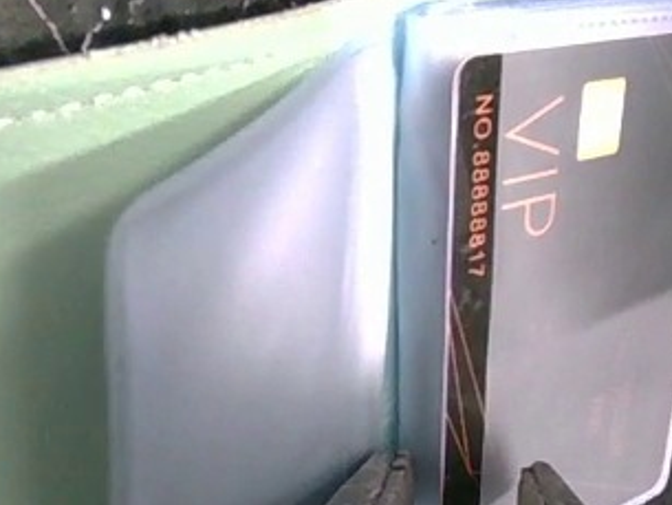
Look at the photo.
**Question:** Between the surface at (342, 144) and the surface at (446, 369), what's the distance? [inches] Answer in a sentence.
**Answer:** That's roughly 1.4 inches.

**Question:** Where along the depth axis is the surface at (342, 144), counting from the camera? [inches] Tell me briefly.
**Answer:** 4.6 inches from the camera.

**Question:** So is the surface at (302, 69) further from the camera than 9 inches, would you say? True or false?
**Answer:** False.

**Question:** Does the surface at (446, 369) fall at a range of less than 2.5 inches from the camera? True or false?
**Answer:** False.

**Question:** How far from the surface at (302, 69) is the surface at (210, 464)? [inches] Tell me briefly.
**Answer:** 1.9 inches or so.

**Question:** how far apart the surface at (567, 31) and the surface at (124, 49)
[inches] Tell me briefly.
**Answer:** Looks like 2.2 inches.

